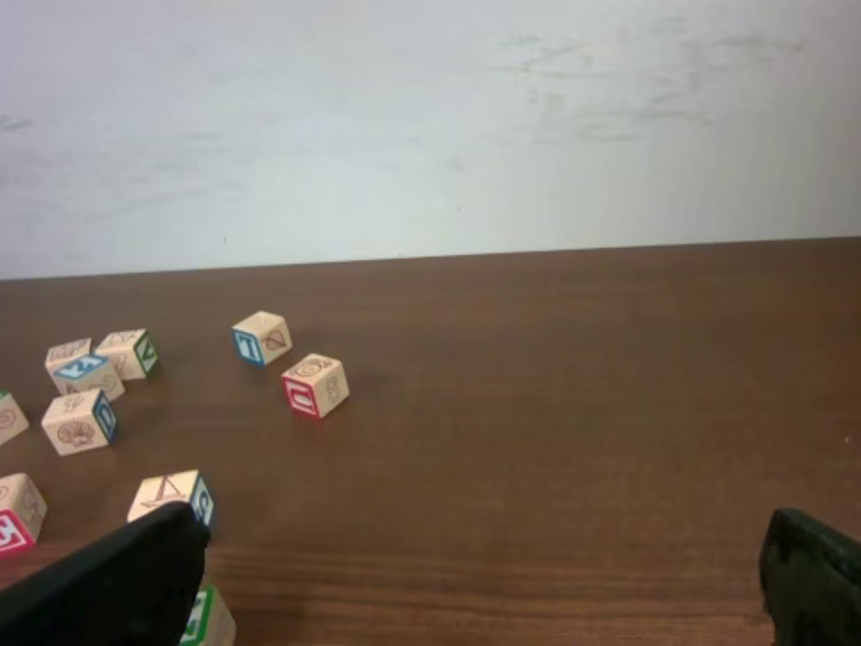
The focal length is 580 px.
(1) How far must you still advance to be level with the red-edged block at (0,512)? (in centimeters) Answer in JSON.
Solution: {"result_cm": 16.5}
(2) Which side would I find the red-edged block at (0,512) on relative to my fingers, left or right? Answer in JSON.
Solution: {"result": "left"}
